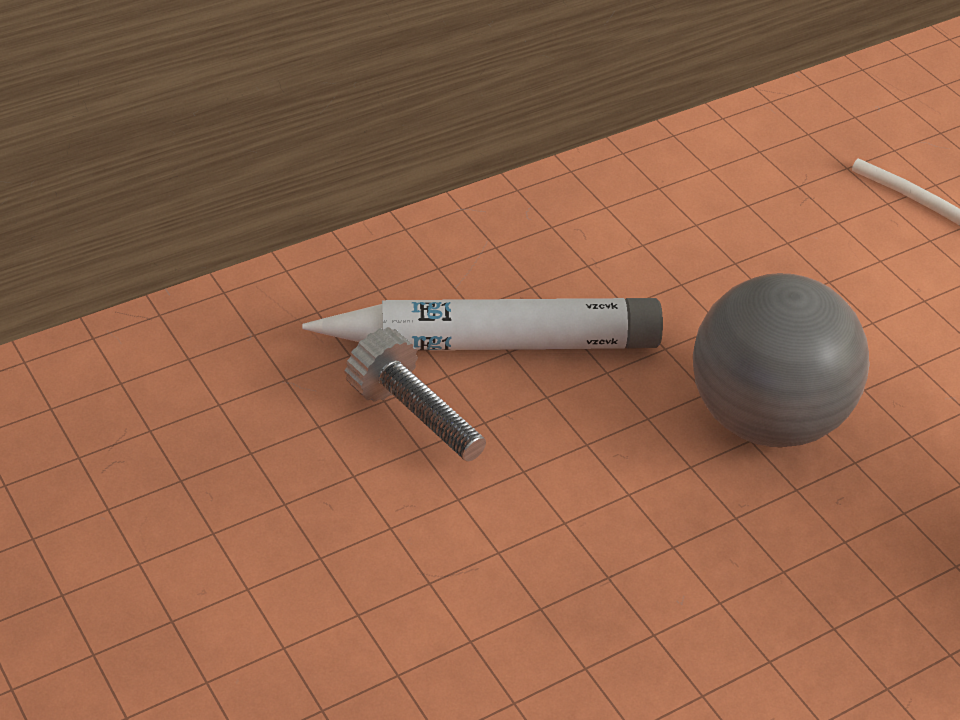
how far away is the bolt at (394, 376) from the camera in this shot
(in cm) Reply in plain English.
Seen from the camera, the bolt at (394, 376) lies at a depth of 56.1 centimetres.

What's the distance to the marker at (506, 323) from the camera position, in cm? Reply in plain English.
Along the camera's viewing axis, the marker at (506, 323) is 58.3 centimetres out.

Please give distance of the bolt at (394, 376) from the marker at (506, 323). (in cm) Reply in plain English.
The estimated distance from the marker at (506, 323) to the bolt at (394, 376) is 4.6 centimetres.

Not the pixel distance, the real one: how far is the ball at (781, 360) from pixel (403, 263), in cm? Reply in plain English.
The straight-line distance between the ball at (781, 360) and pixel (403, 263) is 15.9 centimetres.

what is distance of the ball at (781, 360) to the camera
(in cm) Reply in plain English.
The photo places the ball at (781, 360) at a depth of 52.9 centimetres.

